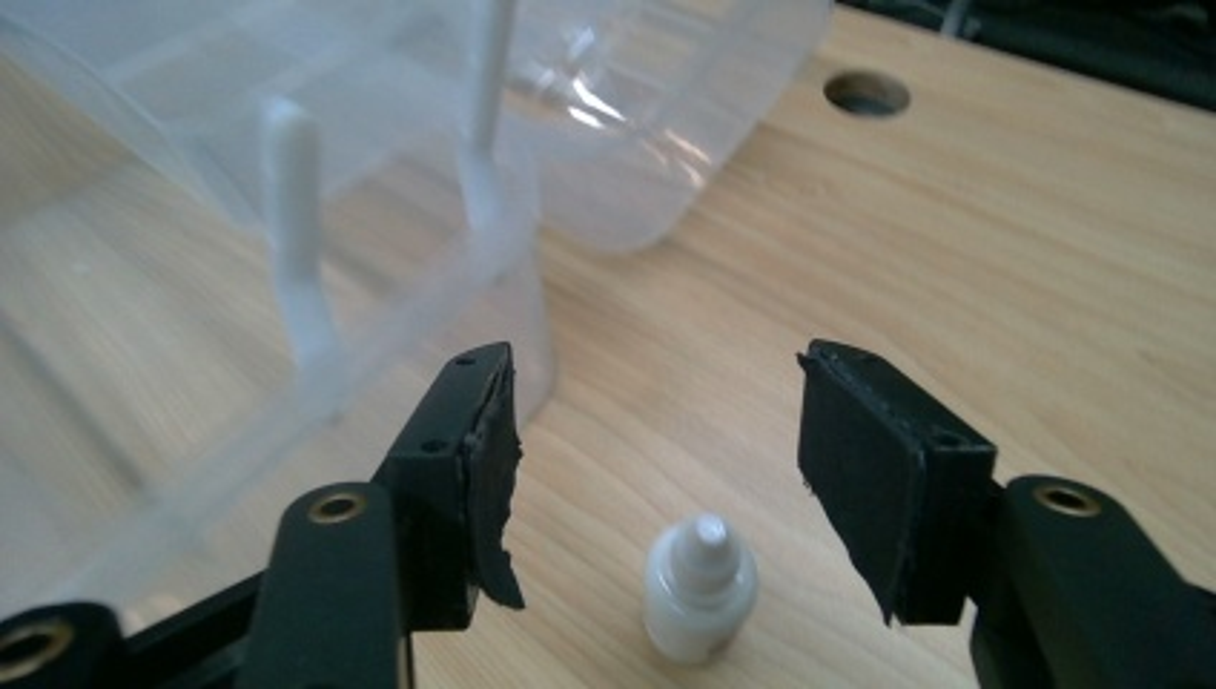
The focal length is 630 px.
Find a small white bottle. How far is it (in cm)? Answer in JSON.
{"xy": [698, 564], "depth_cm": 14.1}
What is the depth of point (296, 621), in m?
0.05
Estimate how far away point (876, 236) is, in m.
0.30
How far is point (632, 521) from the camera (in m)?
0.22
